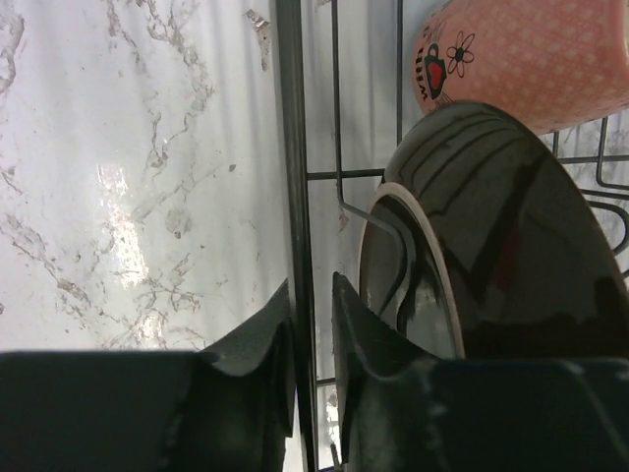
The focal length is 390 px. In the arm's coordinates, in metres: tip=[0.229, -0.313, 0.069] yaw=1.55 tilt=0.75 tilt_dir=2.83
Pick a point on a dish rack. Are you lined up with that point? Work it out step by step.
Dish rack: pixel (601, 197)
Going straight down, the gripper lands at: (288, 254)
Gap right in the image ≈ 0.204 m
Gap up in the image ≈ 0.027 m
Image right, in the arm's axes = (cos(yaw), sin(yaw)) = (cos(1.55), sin(1.55)) = (0.021, 1.000)
Image up, in the arm's axes = (-sin(yaw), cos(yaw)) = (-1.000, 0.021)
Move = gap right · image right + gap up · image up = 0.204 · (0.021, 1.000) + 0.027 · (-1.000, 0.021) = (-0.023, 0.205) m
New position = tip + move = (0.229, -0.313) + (-0.023, 0.205) = (0.206, -0.108) m
Distance to move = √((-0.023)² + 0.205²) = 0.206 m
Lined up (within 0.02 m)? 0.206 ≥ 0.02, so no
